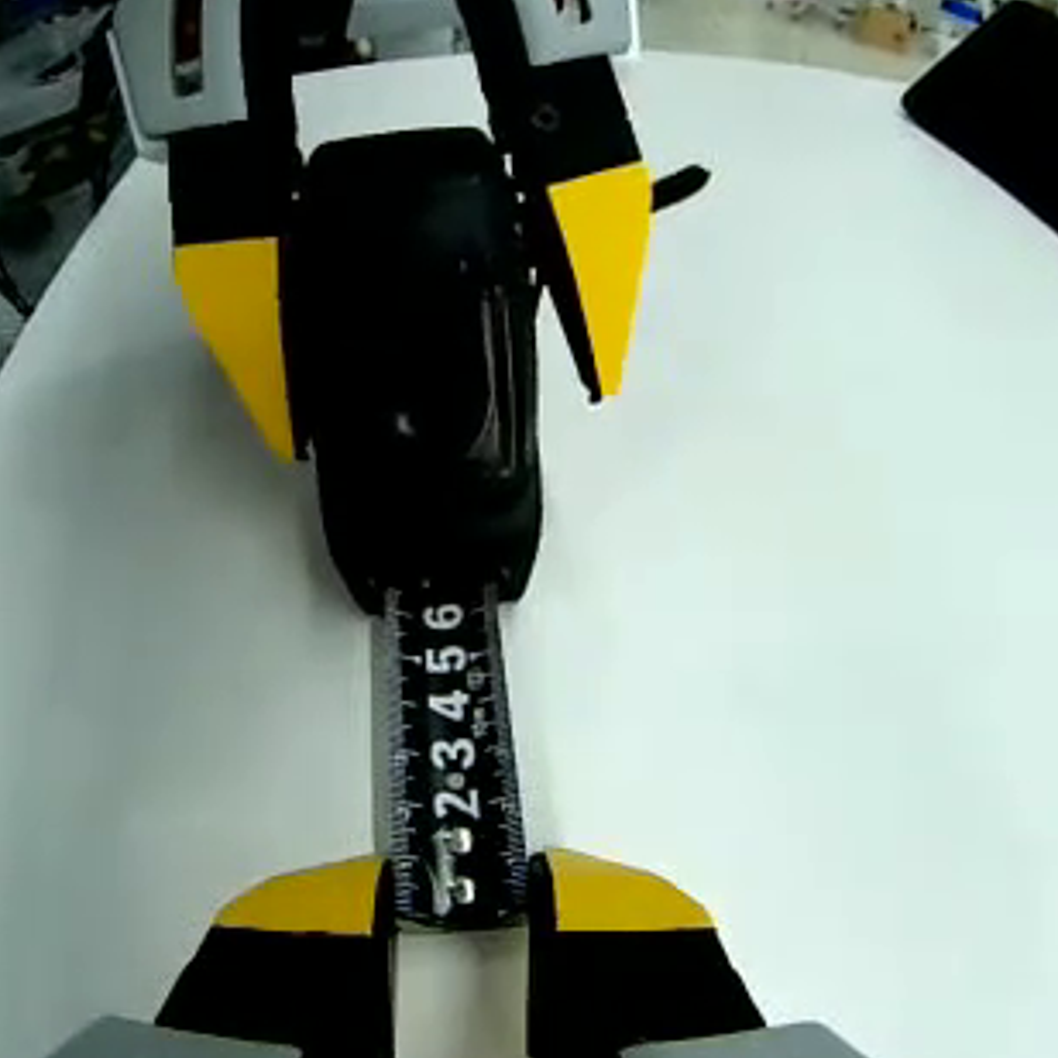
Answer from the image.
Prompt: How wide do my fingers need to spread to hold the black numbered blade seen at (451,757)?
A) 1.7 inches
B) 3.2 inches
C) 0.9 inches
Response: C)

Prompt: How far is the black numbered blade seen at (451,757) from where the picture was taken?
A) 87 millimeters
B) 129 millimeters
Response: B)

